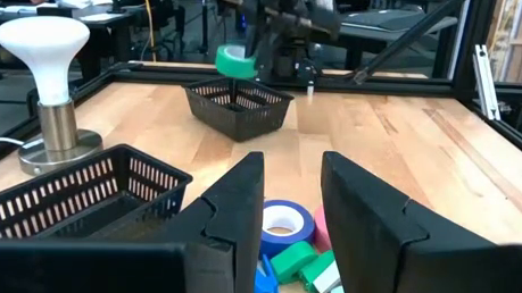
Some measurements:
Measured at the fingertips, my distance to the blue roll at (287, 226) is 26cm.
